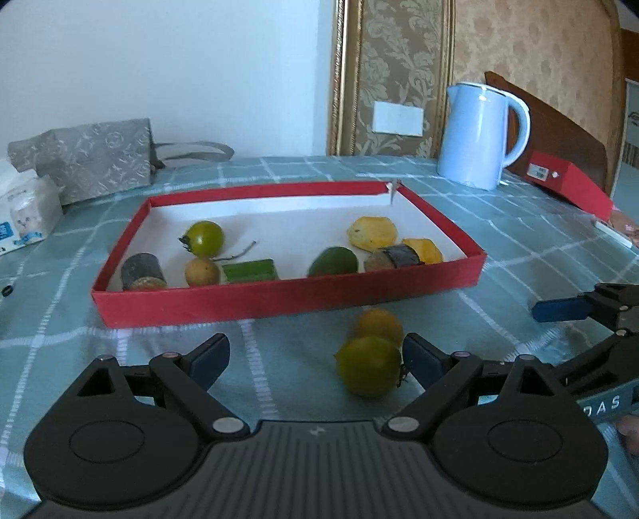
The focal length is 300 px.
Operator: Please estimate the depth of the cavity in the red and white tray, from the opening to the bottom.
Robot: 3 centimetres
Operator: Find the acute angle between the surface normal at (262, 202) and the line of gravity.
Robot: 69°
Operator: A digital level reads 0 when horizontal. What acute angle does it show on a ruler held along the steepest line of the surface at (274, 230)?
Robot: 1°
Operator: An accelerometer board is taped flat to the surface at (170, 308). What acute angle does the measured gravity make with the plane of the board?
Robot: 4°
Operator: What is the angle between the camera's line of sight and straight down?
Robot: 58°
